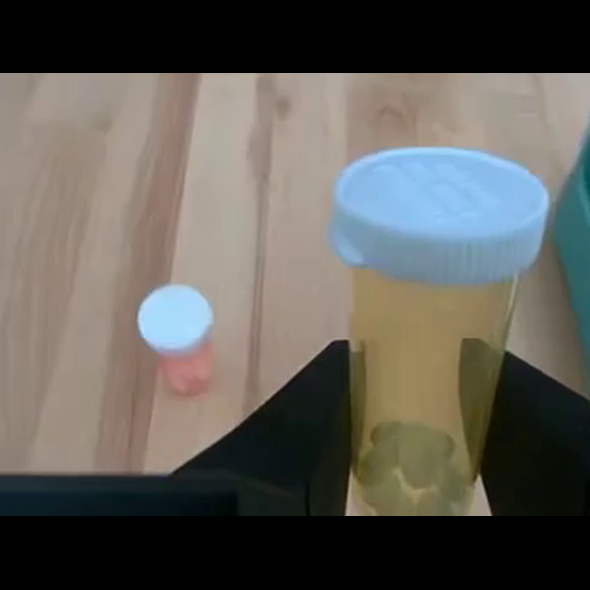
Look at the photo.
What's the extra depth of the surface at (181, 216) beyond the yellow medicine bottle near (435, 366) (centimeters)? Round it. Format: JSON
{"result_cm": 24}
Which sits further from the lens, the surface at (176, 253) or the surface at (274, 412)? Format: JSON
{"result": "surface at (176, 253)"}
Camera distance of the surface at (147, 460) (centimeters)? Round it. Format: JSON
{"result_cm": 25}
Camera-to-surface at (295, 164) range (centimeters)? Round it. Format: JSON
{"result_cm": 33}
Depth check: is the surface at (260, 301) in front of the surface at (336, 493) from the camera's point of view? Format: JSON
{"result": false}
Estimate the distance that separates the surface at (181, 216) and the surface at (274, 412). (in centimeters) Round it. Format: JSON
{"result_cm": 25}
